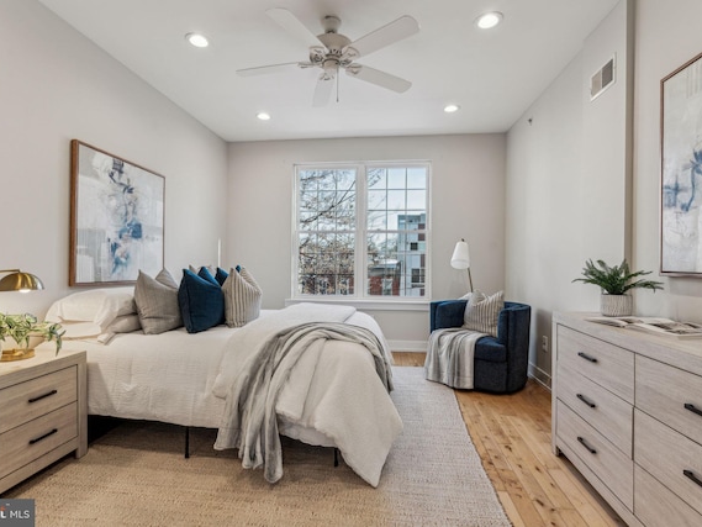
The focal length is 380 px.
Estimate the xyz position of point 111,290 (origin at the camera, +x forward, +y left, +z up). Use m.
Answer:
(2.70, 1.74, -0.20)

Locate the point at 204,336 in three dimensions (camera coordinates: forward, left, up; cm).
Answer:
(227, 90, -44)

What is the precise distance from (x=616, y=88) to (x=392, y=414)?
7.65ft

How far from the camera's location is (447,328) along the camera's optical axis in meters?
3.74

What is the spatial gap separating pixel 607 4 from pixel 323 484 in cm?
318

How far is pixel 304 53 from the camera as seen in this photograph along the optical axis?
2797mm

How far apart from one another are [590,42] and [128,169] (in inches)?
139

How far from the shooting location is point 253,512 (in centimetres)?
168

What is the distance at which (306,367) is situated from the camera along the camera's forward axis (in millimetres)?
1975

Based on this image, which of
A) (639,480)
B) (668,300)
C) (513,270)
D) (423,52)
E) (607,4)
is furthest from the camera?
(513,270)

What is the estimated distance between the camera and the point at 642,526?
1.46 metres

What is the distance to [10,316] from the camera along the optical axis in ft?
5.80

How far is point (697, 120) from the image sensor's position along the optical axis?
5.57 ft

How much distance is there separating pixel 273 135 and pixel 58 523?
4081 mm

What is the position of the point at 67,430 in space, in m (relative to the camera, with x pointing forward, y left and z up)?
(1.99, 1.53, -0.90)

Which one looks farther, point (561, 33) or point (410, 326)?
point (410, 326)

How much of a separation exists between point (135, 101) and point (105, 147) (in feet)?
1.88

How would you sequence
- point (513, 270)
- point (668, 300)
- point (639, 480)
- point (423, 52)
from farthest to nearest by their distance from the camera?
point (513, 270), point (423, 52), point (668, 300), point (639, 480)

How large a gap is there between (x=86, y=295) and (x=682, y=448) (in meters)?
3.02

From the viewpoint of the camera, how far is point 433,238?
4.67 meters

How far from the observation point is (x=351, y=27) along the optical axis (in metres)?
2.51

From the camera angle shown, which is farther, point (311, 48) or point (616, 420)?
point (311, 48)

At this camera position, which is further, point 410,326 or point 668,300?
point 410,326
